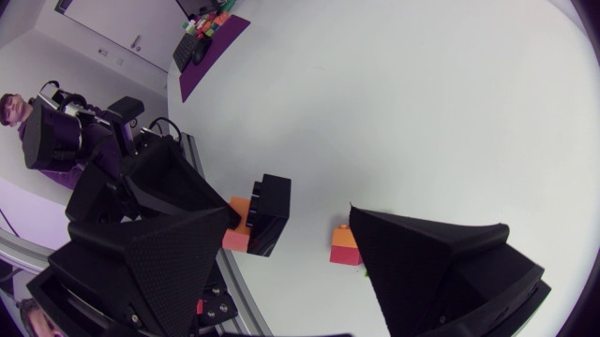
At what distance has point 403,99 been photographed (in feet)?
0.794

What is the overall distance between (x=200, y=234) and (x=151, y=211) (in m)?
0.122

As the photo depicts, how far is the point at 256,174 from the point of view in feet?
1.132

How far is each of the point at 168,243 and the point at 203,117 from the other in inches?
20.31

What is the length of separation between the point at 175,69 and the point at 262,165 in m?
0.884

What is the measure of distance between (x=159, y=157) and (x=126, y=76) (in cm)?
277.4

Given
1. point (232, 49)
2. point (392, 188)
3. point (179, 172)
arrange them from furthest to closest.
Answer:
point (232, 49), point (392, 188), point (179, 172)

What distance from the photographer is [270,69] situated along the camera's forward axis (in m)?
0.415

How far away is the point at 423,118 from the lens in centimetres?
22.1

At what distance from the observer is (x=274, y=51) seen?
43.1 centimetres

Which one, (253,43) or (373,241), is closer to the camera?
(373,241)

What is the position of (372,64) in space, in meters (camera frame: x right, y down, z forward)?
(0.121, -0.140, 0.283)

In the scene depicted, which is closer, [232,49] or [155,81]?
[232,49]

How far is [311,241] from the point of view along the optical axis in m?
0.257

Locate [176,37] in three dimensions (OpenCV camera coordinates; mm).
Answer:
(-1295, -1346, 1864)

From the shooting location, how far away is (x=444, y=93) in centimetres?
21.0

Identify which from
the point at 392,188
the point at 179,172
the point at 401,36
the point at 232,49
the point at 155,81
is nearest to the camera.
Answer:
the point at 179,172

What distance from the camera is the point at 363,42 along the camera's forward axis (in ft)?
0.996

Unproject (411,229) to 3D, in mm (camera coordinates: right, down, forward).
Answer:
(41, 25, 63)

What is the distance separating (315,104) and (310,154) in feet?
0.268

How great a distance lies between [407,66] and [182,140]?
48.8cm

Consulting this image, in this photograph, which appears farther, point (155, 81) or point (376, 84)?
point (155, 81)

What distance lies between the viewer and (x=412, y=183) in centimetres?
21.1
